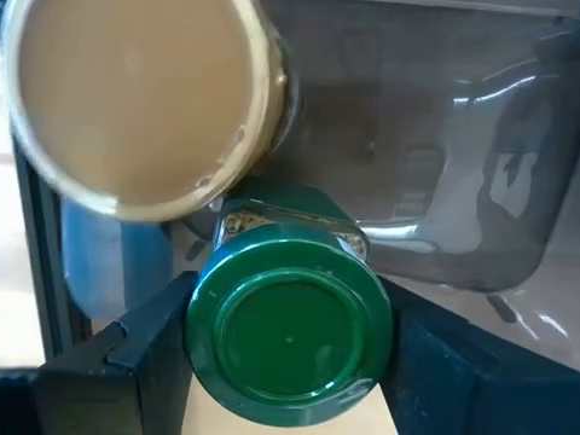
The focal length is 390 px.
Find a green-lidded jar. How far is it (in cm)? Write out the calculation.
Pixel: (289, 319)
Edges: (199, 276), (391, 342)
Apparent size = √((391 - 199)² + (342 - 276)²) = 203 px
Actual size ≈ 4.1 cm
Depth = focal length × actual size / apparent size = 390 × 4.1 / 203 = 7.9 cm
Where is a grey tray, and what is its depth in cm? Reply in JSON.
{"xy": [434, 158], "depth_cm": 17.9}
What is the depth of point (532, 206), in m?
0.18
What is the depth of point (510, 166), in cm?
17.3
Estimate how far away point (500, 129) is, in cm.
17.1
